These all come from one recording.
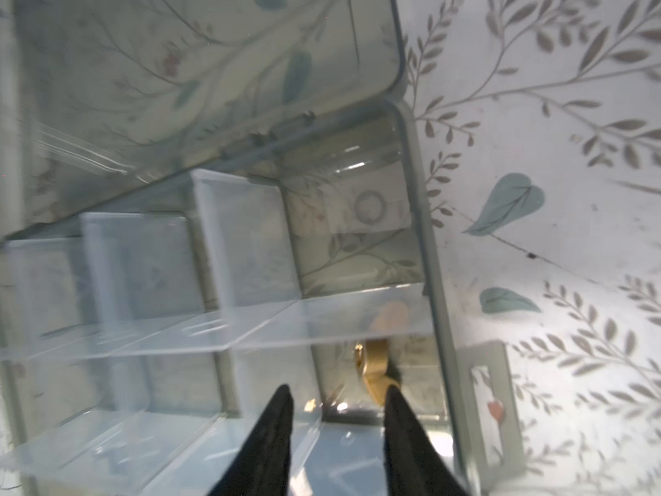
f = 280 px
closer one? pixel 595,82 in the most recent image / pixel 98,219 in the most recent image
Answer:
pixel 595,82 in the most recent image
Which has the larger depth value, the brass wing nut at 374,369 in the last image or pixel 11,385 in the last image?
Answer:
pixel 11,385 in the last image
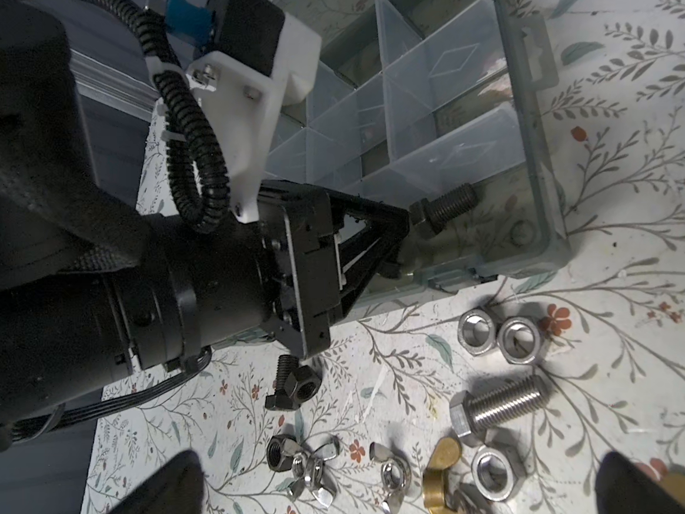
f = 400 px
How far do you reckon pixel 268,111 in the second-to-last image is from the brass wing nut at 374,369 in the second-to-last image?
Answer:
13.8 cm
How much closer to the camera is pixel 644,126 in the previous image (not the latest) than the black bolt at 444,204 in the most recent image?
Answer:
14.2 cm
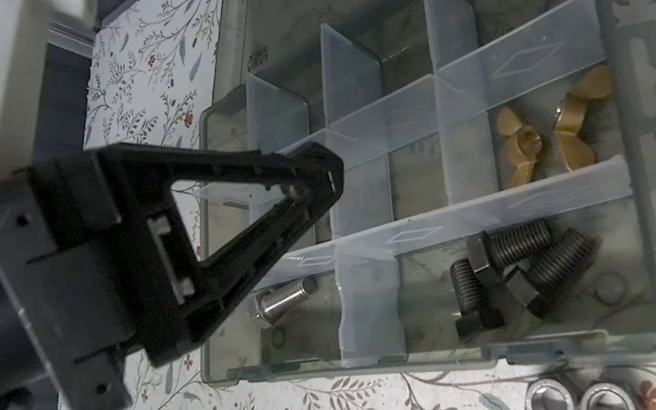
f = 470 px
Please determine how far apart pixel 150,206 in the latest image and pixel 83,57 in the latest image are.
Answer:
77.0 cm
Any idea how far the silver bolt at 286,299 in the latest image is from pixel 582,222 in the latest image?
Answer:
20.4 cm
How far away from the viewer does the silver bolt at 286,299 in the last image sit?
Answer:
33.9 cm
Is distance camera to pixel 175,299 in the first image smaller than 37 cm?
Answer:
yes
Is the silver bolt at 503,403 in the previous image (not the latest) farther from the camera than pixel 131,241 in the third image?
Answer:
yes
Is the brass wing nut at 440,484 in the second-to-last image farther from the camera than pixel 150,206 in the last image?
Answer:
yes
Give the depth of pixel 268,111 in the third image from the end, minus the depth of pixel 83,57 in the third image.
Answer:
-66.6 cm
